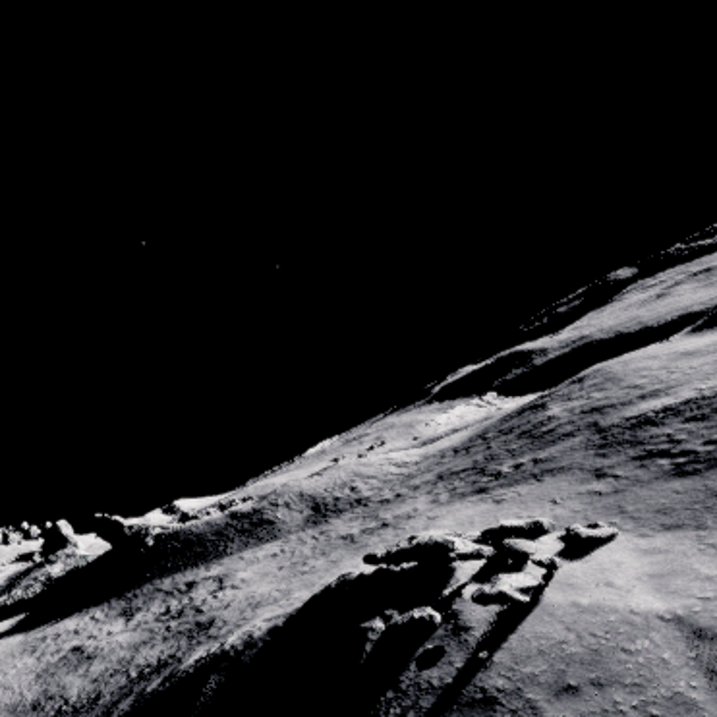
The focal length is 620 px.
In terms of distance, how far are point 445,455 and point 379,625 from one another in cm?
2714

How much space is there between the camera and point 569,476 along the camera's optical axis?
18.1 meters

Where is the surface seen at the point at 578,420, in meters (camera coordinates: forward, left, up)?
(24.67, -9.23, -2.65)

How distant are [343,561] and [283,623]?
765cm

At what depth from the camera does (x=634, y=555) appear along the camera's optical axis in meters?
11.2

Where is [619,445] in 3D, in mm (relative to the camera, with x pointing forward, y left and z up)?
(18670, -8376, -2823)

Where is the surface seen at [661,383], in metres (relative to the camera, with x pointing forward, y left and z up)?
(24.46, -12.69, -1.10)

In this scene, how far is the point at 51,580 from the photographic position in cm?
4976

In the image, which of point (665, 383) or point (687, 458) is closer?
point (687, 458)

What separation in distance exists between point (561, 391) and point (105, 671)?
85.4 feet

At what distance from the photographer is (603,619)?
30.5 feet

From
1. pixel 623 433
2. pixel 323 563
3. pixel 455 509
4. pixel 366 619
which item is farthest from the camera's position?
pixel 323 563

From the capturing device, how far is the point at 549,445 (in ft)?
76.6

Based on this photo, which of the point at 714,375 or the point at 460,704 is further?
the point at 714,375

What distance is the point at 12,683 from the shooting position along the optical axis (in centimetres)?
2881

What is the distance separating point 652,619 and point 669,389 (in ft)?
53.4

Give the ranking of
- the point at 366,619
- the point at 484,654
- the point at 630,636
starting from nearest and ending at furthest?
the point at 484,654 → the point at 630,636 → the point at 366,619

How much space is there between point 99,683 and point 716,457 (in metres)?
22.6

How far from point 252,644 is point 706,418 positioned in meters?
14.1

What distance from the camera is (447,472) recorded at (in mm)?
30543

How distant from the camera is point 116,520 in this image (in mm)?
47961

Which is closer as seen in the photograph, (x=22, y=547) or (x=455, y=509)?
(x=455, y=509)

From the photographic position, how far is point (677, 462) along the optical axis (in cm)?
1494
